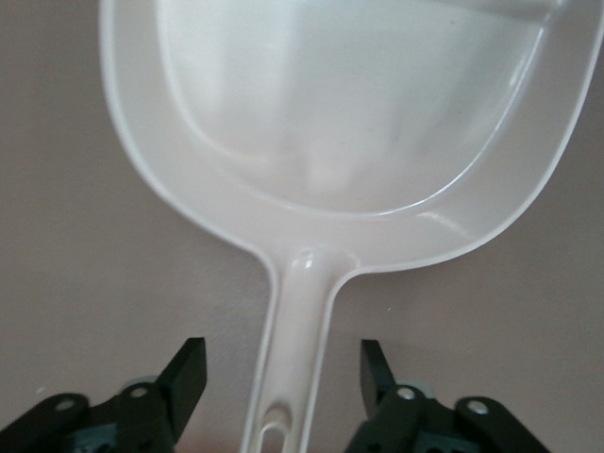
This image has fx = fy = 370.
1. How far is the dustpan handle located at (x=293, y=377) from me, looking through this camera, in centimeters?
Looks like 18.6 centimeters.
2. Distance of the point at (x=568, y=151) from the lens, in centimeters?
It's 21.4 centimeters away.
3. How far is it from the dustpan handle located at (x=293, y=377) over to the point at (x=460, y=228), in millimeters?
Best guess: 125 millimeters.
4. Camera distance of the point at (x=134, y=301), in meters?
Approximately 0.239 meters.
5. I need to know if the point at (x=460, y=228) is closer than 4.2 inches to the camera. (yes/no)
no
